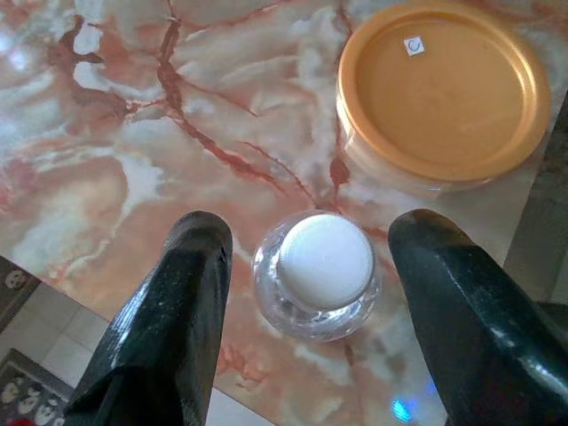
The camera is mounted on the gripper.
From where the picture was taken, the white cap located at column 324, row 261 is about 10.3 cm away.
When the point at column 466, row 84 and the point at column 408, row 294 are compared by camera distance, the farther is the point at column 466, row 84.
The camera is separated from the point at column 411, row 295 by 9.1 cm.
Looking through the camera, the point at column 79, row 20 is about 30.7 cm away.
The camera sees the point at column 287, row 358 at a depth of 22.0 cm.
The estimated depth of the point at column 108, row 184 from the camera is 25.8 cm.
